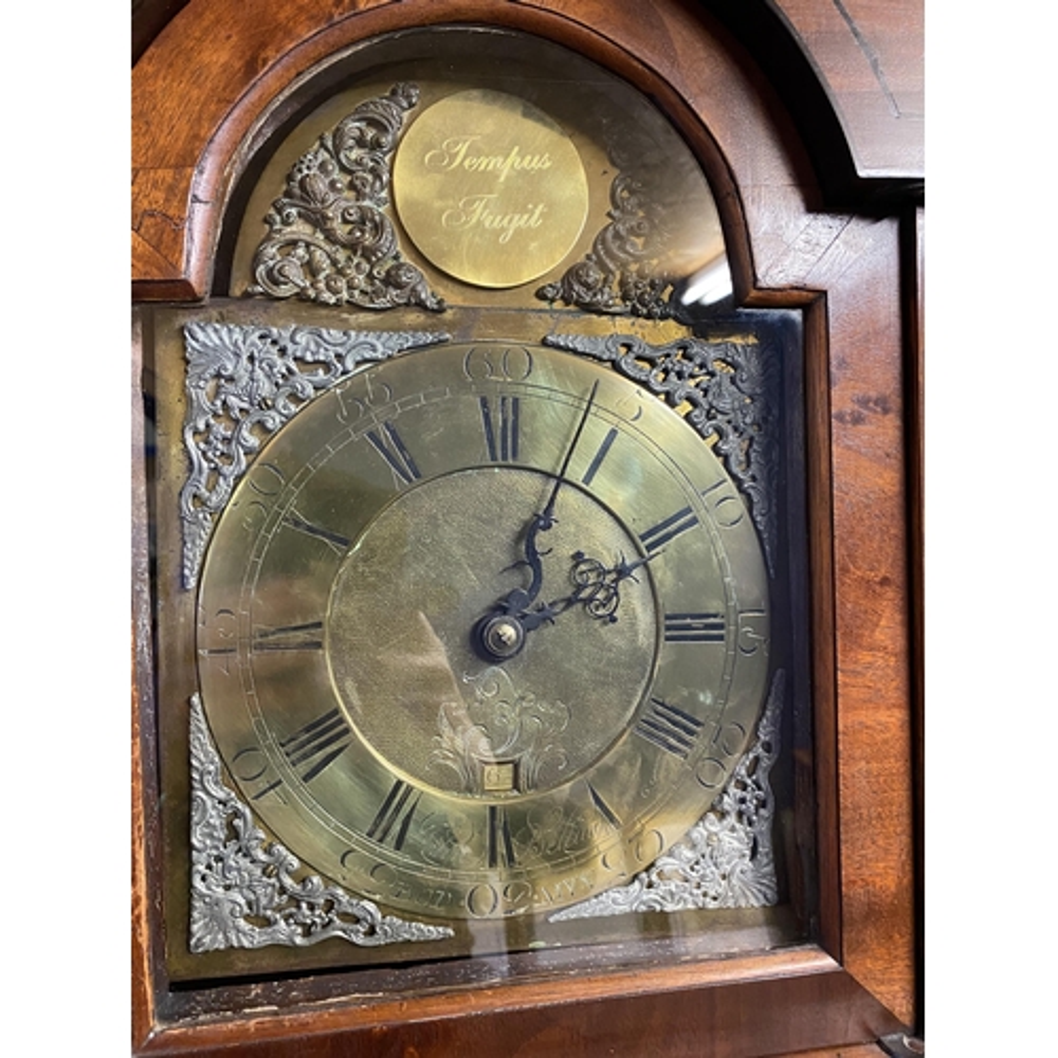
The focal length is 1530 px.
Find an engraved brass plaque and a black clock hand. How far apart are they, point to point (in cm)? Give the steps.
Engraved brass plaque: pixel (489, 189), depth ≈ 75.0 cm
Black clock hand: pixel (519, 602), depth ≈ 74.1 cm
Difference across the image ≈ 20.3 cm
Depth difference = 75.0 - 74.1 = 0.9 cm
Straight-line distance = √(difference across the image² + depth difference²) = √(20.3² + 0.9²) = 20.3 cm
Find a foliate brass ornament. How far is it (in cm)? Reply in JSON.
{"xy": [257, 403], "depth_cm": 72.9}
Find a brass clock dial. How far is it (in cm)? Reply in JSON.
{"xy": [481, 631], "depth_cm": 73.7}
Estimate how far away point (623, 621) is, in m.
0.753
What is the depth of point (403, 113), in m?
0.744
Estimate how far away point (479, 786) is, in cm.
73.9
